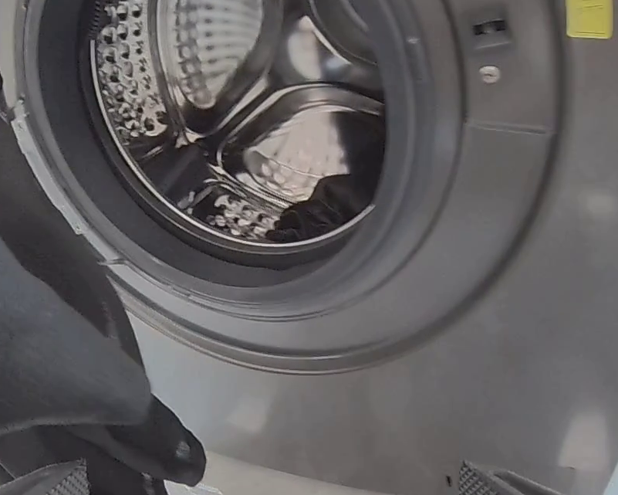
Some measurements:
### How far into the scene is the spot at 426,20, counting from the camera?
Somewhere near 6.9 in.

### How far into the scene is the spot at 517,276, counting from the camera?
Somewhere near 9.0 in.

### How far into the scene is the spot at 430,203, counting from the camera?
Somewhere near 8.9 in.

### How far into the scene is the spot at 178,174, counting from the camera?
Somewhere near 20.8 in.

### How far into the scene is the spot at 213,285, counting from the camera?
Somewhere near 13.5 in.

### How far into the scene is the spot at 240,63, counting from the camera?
Somewhere near 20.2 in.

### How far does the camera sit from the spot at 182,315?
15.2 in.

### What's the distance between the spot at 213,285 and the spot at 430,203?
Roughly 7.9 in.

